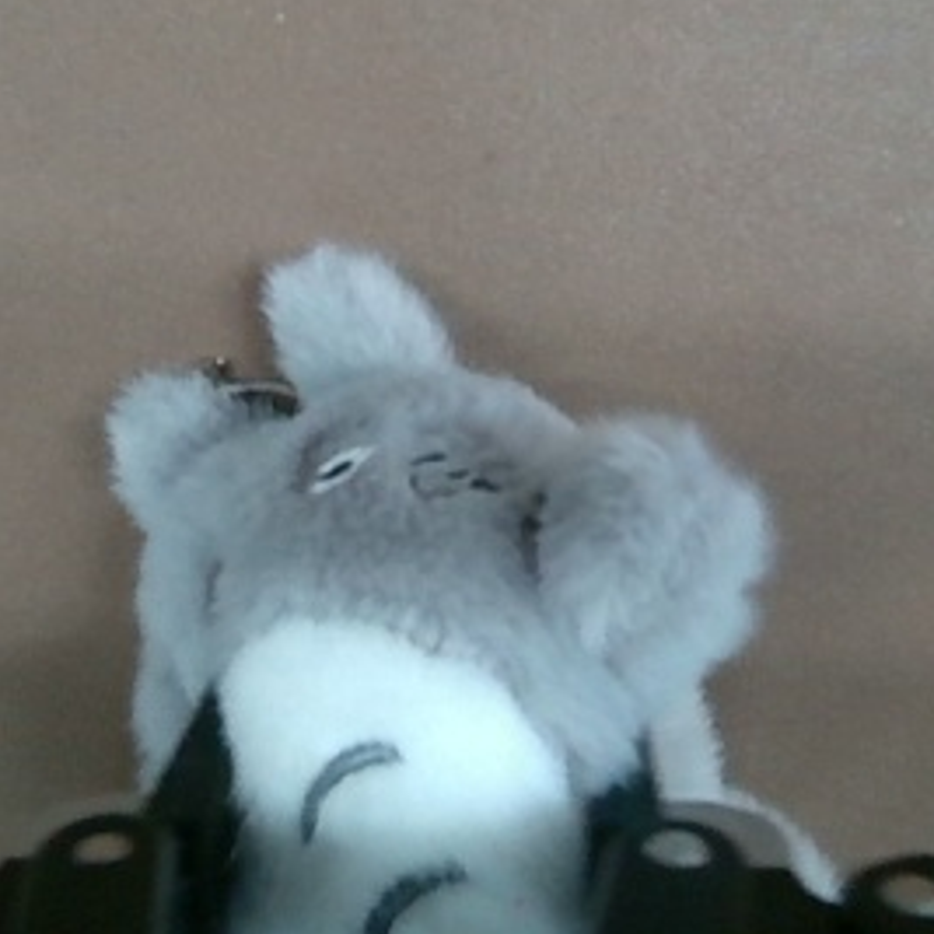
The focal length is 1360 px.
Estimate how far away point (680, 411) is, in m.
0.198
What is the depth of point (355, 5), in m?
0.185
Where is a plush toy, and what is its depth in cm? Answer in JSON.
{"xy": [453, 599], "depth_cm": 13.4}
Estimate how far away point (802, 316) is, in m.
0.200
